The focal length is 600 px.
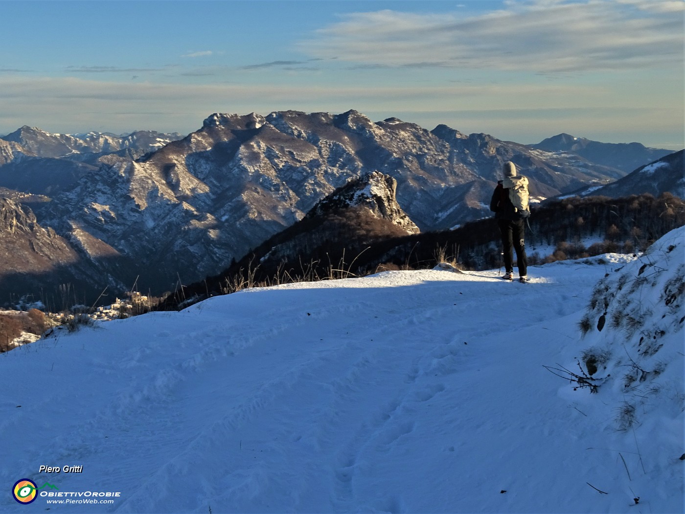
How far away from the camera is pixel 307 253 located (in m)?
77.2

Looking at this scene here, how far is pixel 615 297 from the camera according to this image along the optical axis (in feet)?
19.9

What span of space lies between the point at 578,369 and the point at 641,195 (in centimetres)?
7834

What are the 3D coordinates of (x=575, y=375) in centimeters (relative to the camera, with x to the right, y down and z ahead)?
(204, 104, 525)

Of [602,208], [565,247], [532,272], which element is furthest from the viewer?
[602,208]

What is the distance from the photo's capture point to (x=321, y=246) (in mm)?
79125

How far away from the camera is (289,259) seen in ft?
248

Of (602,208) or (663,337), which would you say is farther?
(602,208)

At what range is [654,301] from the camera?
5.27 meters

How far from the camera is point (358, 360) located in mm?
7727

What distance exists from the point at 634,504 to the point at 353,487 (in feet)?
6.96

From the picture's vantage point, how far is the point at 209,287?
53500 millimetres

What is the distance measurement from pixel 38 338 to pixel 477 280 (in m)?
8.67

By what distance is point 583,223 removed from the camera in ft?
235

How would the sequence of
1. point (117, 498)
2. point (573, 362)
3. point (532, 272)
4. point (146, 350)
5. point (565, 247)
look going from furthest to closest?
point (565, 247) → point (532, 272) → point (146, 350) → point (573, 362) → point (117, 498)

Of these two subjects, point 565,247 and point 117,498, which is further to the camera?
point 565,247

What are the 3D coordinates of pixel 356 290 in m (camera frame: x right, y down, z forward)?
(0.29, 0.66, 11.85)

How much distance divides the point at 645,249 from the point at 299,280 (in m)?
9.05

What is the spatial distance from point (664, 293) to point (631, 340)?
0.50 m

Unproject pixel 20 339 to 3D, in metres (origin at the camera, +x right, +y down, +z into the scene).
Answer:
(-7.25, 1.86, 13.45)

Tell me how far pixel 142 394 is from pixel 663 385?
5118mm

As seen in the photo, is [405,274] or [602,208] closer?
[405,274]

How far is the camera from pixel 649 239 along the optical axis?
8.75 metres
